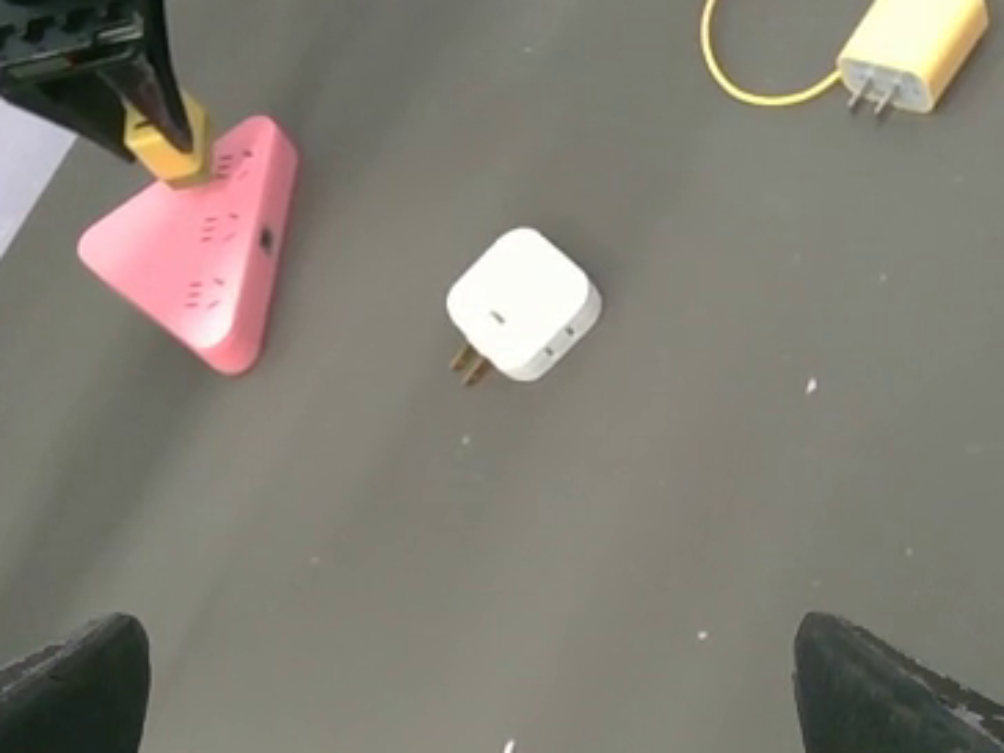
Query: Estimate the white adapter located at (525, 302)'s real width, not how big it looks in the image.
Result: 7 centimetres
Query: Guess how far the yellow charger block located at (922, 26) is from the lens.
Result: 43 centimetres
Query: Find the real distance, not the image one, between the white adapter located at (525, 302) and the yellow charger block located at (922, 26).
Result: 20 centimetres
